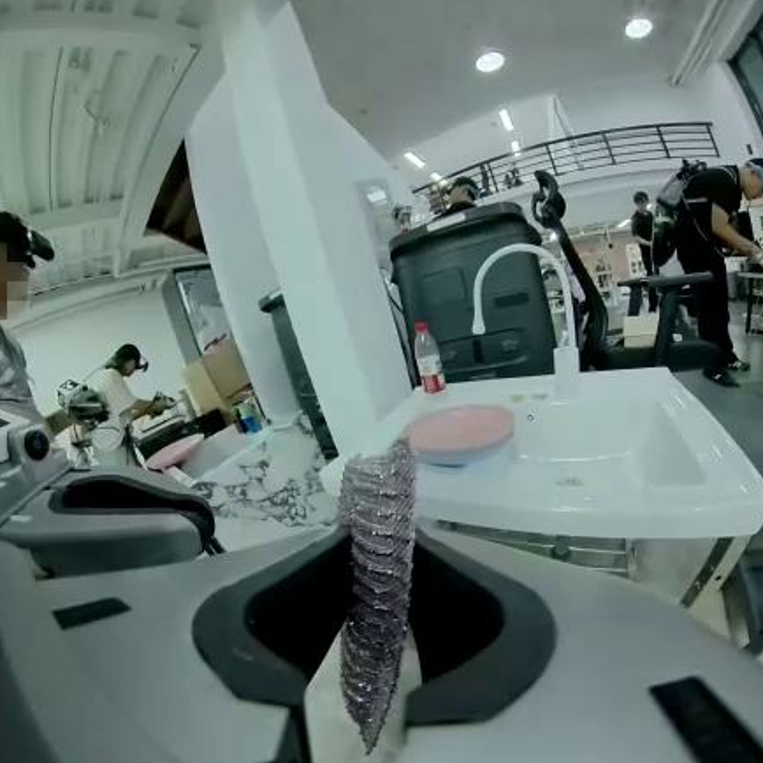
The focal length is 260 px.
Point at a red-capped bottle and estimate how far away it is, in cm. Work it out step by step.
Location: (428, 359)
Edge pixels: (419, 322), (435, 392)
Apparent size = √((435 − 419)² + (392 − 322)²) = 72 px
Actual size ≈ 20.0 cm
Depth = focal length × actual size / apparent size = 260 × 20.0 / 72 = 72.2 cm
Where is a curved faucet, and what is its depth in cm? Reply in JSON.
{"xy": [568, 361], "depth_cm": 52.5}
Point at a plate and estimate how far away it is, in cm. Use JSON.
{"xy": [461, 431], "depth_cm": 61.2}
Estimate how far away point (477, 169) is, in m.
4.86
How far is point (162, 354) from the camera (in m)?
2.82
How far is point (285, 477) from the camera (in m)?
0.85
